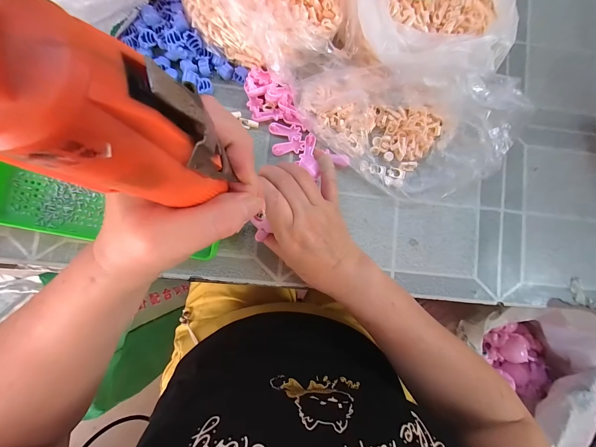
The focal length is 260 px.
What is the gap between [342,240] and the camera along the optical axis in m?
0.269

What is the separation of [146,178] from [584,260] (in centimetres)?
50.4

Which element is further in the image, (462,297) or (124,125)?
(462,297)

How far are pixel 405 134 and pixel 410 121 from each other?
16 mm

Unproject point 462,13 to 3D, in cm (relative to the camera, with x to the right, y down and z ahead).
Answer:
(19.3, -24.6, 30.7)

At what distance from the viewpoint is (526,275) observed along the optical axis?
0.335m

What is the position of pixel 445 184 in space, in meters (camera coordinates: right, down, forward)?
(0.186, -0.048, 0.329)

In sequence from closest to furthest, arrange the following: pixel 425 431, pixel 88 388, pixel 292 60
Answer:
pixel 425 431
pixel 88 388
pixel 292 60

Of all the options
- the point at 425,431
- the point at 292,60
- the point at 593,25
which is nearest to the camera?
the point at 425,431

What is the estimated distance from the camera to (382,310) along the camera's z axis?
0.264 m

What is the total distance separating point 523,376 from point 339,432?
795mm

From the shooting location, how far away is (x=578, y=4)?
0.375 meters

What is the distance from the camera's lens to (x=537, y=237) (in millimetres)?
339

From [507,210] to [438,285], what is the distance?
5.52 inches

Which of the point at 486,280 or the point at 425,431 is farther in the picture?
the point at 486,280

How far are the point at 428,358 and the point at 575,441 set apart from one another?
2.307 feet

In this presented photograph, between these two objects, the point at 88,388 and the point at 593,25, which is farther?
the point at 593,25

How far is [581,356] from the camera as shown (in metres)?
0.637

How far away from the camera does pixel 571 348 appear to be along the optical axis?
2.128 feet

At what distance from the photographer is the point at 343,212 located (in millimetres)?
326

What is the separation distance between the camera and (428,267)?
12.90 inches

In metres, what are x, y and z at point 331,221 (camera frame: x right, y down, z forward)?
(0.035, -0.002, 0.266)

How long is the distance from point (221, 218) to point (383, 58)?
0.278m
